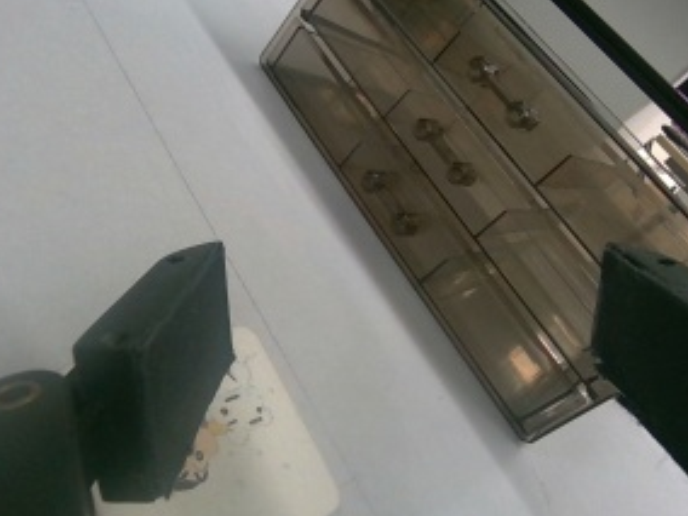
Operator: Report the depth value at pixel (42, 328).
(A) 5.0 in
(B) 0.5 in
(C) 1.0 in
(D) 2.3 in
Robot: (A) 5.0 in
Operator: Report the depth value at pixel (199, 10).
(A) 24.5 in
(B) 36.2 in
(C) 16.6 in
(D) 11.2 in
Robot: (D) 11.2 in
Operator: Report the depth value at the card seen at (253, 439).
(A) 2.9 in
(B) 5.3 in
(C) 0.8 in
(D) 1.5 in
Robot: (B) 5.3 in
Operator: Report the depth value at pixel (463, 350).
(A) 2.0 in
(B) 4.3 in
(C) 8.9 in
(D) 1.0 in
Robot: (C) 8.9 in
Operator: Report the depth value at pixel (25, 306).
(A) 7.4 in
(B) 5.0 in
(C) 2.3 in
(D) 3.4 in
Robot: (B) 5.0 in
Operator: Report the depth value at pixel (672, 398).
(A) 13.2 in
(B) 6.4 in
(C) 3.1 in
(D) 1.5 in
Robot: (C) 3.1 in
